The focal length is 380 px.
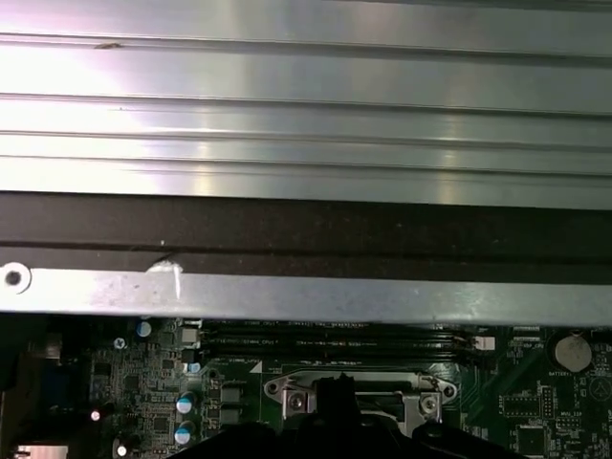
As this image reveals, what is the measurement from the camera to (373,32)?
24.3 centimetres

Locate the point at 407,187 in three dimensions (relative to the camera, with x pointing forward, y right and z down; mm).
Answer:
(243, 66, -30)

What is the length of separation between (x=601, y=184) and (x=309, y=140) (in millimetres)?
192

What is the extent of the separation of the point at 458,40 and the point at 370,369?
0.21 meters

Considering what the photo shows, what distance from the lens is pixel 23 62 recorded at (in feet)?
0.79

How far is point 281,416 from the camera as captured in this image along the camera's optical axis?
19.8cm

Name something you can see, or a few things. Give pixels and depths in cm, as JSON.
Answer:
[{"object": "case wall", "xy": [288, 294], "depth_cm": 5.8}, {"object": "memory strips", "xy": [316, 339], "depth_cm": 20.2}]

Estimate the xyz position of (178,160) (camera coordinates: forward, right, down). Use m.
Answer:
(0.243, -0.081, -0.048)

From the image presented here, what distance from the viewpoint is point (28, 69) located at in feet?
0.79

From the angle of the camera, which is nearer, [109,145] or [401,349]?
[401,349]

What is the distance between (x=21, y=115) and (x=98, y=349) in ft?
0.53

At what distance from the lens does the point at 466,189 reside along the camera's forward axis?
0.24 metres

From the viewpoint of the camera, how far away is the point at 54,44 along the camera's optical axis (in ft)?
0.79

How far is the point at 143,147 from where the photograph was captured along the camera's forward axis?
0.792ft

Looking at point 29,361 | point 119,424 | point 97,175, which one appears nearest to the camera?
point 29,361

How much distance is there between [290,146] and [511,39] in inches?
6.27

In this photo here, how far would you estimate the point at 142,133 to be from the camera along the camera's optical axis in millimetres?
241
